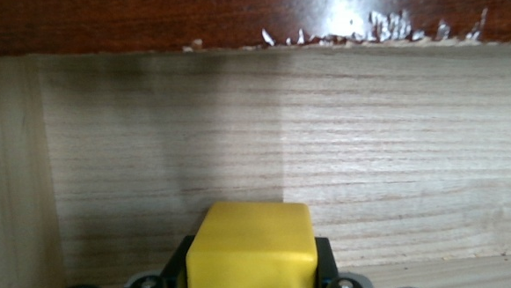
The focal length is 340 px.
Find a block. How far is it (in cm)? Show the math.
Position in the image: (252, 271)
Edge pixels: (187, 272), (314, 272)
Apparent size = 314 - 187 = 127 px
True size: about 4.7 cm
Distance = focal length * true size / apparent size = 340 * 4.7 / 127 = 12.6 cm
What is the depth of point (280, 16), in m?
0.102
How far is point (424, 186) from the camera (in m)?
0.211
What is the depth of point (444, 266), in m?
0.215
